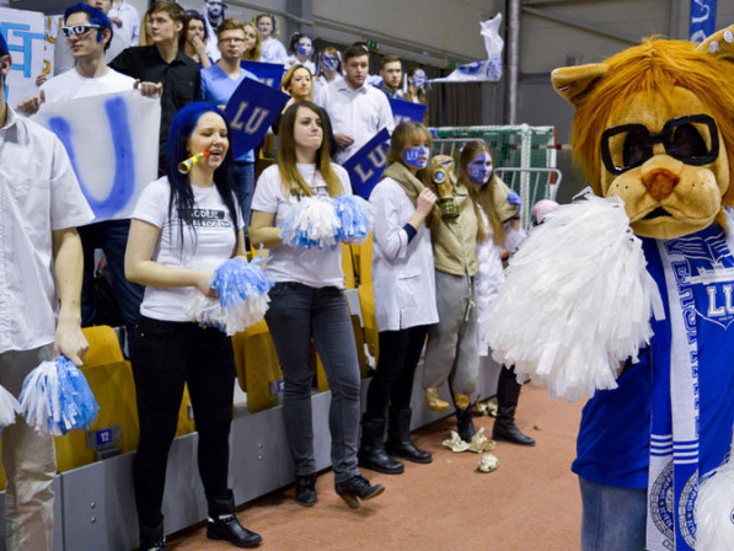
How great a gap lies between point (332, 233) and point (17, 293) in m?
1.27

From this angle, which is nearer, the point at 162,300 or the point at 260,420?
the point at 162,300

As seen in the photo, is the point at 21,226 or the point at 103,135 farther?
the point at 103,135

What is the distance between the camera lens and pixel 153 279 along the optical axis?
2.74 metres

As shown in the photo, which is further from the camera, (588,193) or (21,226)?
(21,226)

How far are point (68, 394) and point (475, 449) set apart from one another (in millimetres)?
2630

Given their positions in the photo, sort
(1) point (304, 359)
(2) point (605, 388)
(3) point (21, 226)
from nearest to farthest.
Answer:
1. (2) point (605, 388)
2. (3) point (21, 226)
3. (1) point (304, 359)

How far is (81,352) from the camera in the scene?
2.23 m

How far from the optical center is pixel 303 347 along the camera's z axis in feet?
11.0

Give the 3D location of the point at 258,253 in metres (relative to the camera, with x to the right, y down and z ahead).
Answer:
(-0.39, -0.08, 3.05)

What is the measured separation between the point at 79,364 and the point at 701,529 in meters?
1.53

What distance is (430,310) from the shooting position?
3917mm

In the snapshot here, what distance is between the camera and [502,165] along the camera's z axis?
7.71 meters

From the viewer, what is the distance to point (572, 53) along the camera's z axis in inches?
665

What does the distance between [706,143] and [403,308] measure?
228 cm

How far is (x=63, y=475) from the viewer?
273 cm

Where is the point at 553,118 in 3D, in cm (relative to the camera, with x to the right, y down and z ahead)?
(377, -317, 1720)

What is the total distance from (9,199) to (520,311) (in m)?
1.38

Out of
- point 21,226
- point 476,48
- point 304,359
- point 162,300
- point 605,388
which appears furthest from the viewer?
point 476,48

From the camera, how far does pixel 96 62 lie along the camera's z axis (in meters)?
3.59

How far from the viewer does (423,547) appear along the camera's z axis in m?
3.13

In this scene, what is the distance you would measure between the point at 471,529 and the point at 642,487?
5.78 feet

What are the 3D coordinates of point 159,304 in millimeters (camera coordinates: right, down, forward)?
(-688, 96, 2796)
